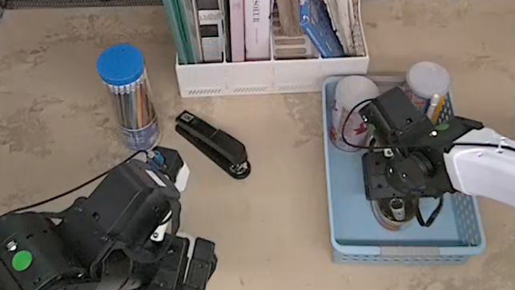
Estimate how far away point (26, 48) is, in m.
1.161
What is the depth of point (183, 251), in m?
0.609
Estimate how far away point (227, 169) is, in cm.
98.5
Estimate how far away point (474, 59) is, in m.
1.133
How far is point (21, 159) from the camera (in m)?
1.008
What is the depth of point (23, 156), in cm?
101.5
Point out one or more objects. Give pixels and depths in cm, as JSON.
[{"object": "pink book", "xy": [251, 17], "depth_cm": 101.3}]
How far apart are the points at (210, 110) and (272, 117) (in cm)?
11.0
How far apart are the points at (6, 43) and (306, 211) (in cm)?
66.0
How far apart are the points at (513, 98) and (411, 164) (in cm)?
48.3
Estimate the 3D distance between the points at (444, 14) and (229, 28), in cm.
48.5
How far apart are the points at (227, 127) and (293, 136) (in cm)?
11.3
